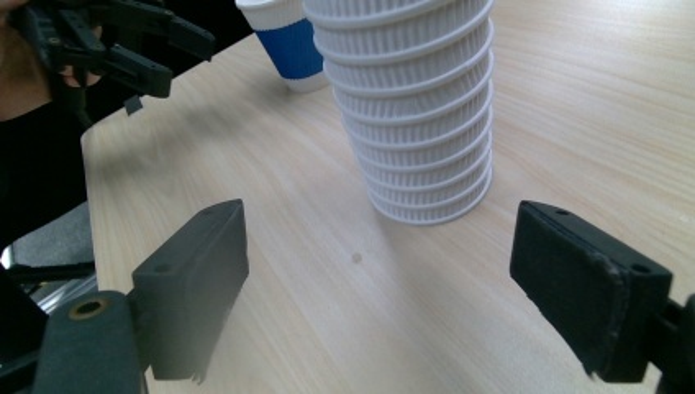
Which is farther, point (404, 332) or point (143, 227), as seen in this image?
point (143, 227)

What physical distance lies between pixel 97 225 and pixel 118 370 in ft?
1.011

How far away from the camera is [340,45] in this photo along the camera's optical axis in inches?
5.46

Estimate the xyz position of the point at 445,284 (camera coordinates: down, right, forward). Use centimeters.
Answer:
(4.5, 5.0, 18.0)

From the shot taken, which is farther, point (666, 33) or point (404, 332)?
point (666, 33)

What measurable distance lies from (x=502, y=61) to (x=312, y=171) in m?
0.180

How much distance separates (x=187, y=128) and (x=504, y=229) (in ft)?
1.045

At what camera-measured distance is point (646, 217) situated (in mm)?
174

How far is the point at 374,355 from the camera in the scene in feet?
0.548

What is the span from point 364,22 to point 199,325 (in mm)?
110

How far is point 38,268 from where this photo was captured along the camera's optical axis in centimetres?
113.6

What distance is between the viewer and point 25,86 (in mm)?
289

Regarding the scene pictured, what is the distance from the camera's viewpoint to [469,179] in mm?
189

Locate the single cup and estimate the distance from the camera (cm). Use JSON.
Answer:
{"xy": [292, 45], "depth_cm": 31.1}

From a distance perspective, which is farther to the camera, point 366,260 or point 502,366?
point 366,260

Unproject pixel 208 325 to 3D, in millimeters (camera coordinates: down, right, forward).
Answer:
(27, -29, 75)

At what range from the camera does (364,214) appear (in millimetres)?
225

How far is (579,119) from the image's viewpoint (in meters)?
0.228
